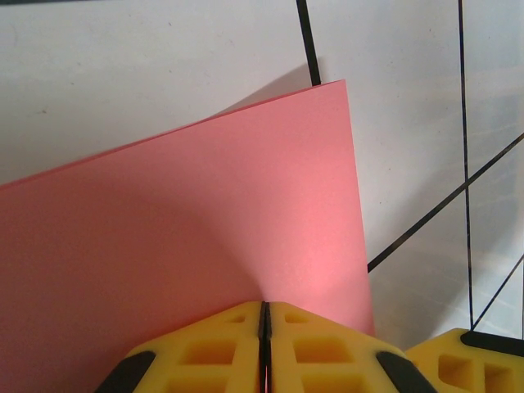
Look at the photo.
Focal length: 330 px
which direction should the robot hand go, and how much, to face the pink paper located at (132,241) straight on
Measure in cm. Move the gripper 2.8 centimetres to the left and 3.4 centimetres up.
